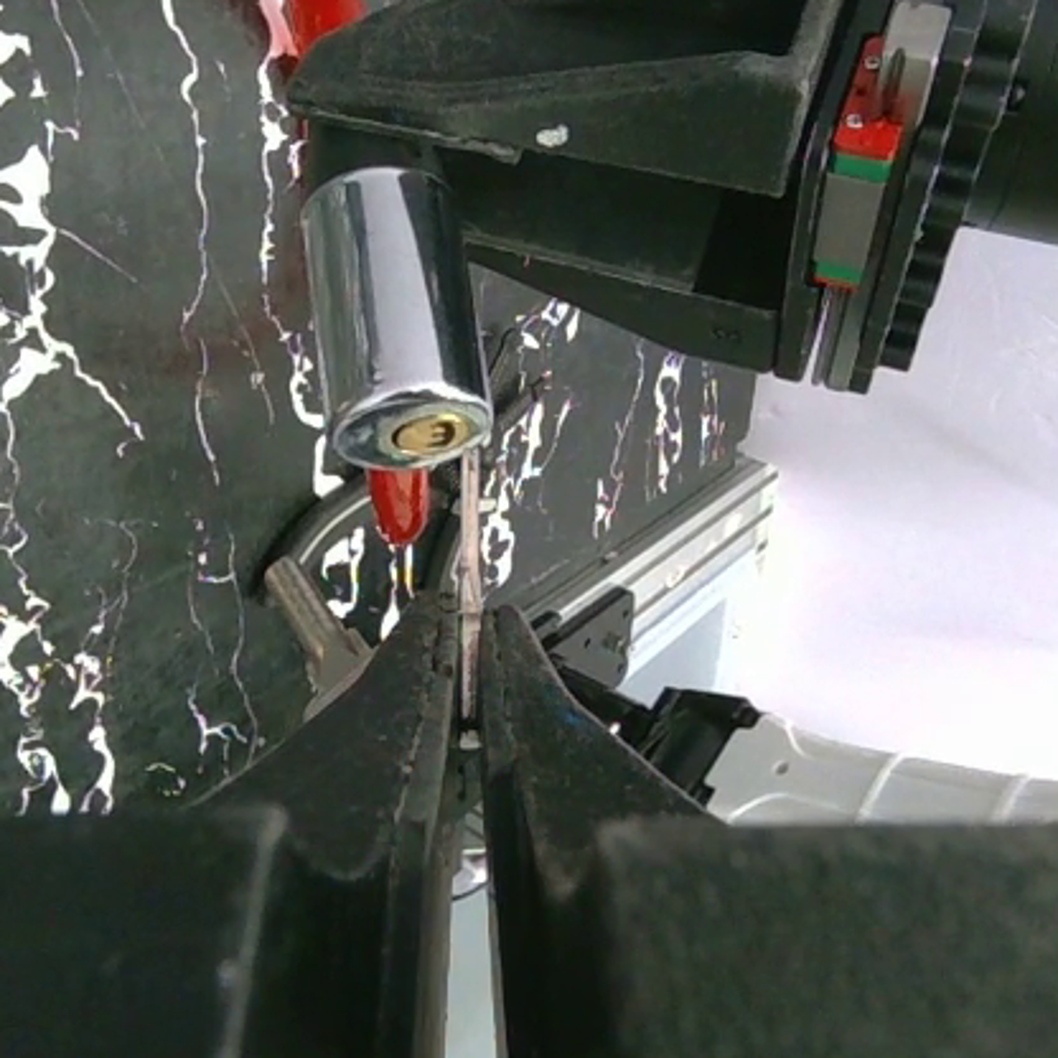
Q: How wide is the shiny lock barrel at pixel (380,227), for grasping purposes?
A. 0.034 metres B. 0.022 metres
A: B.
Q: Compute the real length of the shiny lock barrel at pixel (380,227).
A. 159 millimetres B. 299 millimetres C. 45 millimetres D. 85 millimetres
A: C.
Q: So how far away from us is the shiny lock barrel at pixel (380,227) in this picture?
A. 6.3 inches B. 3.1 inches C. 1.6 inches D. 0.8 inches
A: A.
